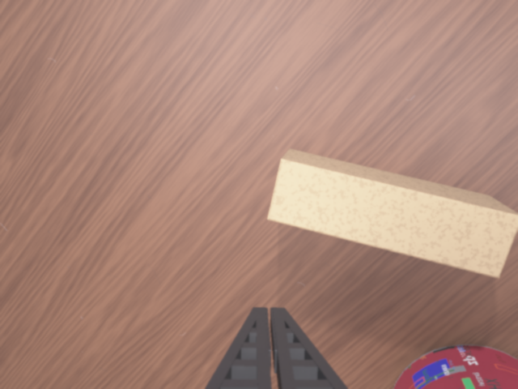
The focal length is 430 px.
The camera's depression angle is 74°.
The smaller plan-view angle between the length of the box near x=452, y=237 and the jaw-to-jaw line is 11°.
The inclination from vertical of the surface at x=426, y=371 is 0°.
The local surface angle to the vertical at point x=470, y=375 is 0°.
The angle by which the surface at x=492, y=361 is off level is 90°.
